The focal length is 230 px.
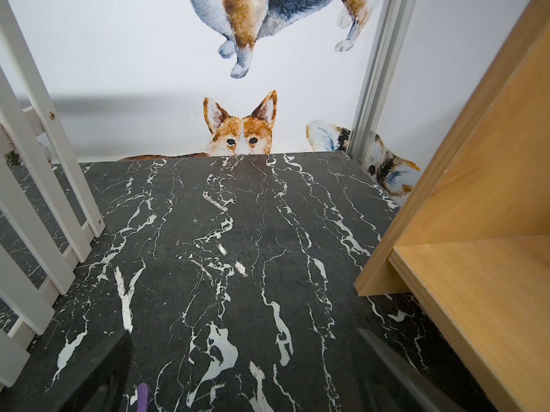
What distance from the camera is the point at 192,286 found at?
227mm

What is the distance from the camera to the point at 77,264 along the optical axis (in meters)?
0.232

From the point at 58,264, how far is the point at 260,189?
267 millimetres

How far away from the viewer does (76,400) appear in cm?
5.4

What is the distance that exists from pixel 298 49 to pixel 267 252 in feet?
1.139

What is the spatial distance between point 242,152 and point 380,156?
0.274m

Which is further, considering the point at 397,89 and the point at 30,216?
the point at 397,89

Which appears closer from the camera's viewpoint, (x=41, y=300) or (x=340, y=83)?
(x=41, y=300)

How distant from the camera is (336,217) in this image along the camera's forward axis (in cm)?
33.3

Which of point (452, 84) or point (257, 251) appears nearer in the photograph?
point (257, 251)

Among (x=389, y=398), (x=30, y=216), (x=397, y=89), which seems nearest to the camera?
(x=389, y=398)

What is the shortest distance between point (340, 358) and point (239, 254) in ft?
0.433

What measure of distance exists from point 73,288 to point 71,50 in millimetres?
377

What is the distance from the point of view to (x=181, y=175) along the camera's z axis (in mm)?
396

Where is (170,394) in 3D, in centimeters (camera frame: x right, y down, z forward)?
(-2.7, 4.5, 5.6)

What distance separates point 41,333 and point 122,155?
36.9 centimetres

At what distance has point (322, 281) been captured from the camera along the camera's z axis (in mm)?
250

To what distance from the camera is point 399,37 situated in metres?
0.412

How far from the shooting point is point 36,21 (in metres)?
0.320

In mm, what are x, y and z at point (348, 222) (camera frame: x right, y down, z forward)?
(94, 21, 326)

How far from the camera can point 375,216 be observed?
1.119 feet

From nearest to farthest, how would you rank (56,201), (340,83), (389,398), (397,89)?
(389,398) → (56,201) → (397,89) → (340,83)

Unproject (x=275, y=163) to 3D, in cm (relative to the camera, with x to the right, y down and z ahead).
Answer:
(-0.2, -7.5, 44.8)
